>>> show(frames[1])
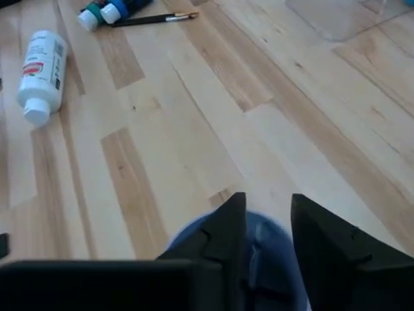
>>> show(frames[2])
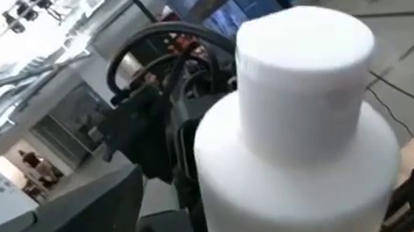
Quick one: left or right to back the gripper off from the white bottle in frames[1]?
right
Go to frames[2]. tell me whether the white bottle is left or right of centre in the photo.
right
